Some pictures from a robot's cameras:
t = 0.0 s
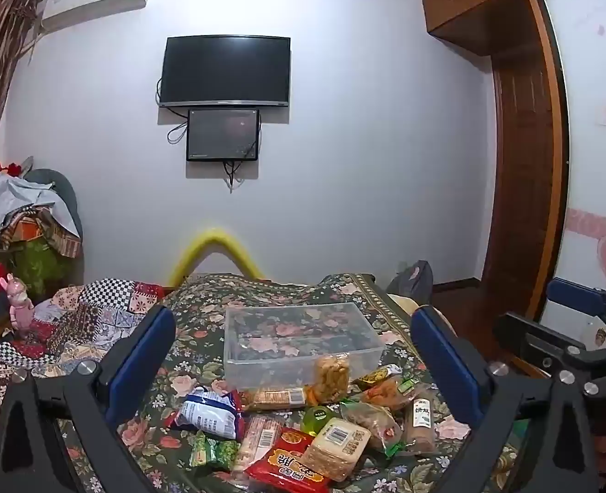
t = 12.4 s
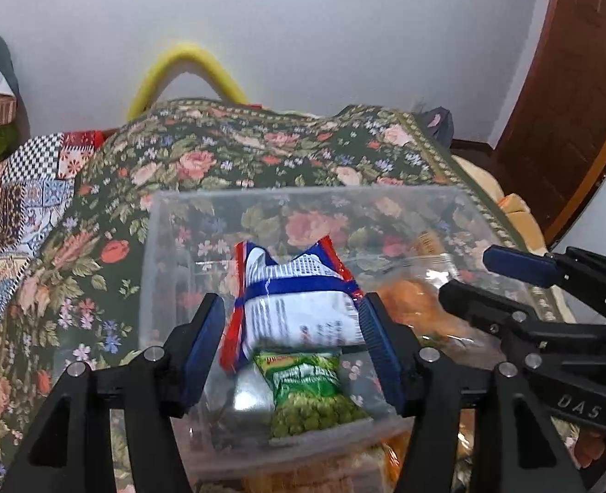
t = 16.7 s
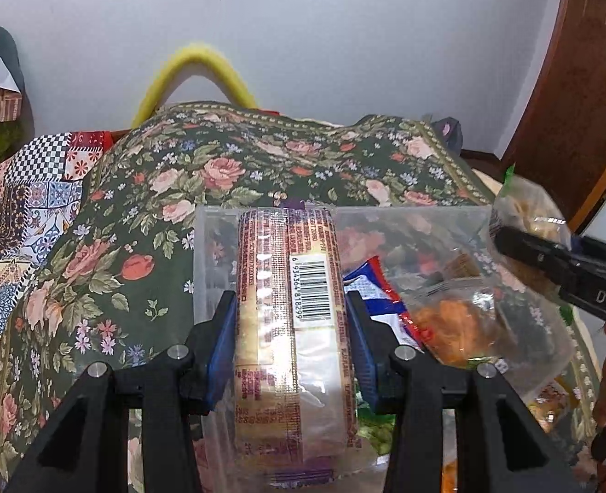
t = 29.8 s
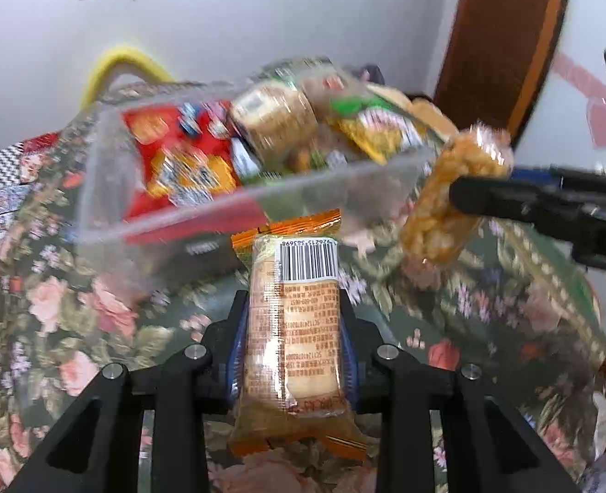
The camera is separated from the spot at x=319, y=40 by 1261 millimetres.
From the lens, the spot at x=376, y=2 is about 1157 millimetres away.
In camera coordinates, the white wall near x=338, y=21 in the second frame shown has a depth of 960 millimetres.
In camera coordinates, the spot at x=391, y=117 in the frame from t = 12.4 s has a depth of 479 millimetres.
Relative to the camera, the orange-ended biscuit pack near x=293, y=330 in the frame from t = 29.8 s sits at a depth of 96 millimetres.
